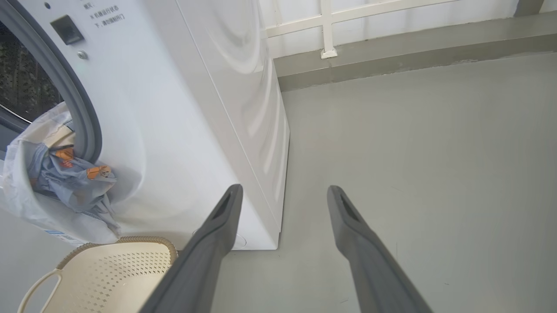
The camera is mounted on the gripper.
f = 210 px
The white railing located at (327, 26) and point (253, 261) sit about 29.1 in from each other.
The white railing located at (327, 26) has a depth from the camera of 28.2 in.
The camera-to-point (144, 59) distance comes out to 6.1 in.
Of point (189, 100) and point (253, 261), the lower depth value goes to point (189, 100).
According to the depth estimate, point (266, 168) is 14.3 in from the camera.
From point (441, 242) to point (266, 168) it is 12.2 in.
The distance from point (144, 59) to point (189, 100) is 1.7 in.
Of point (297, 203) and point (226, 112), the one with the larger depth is point (297, 203).
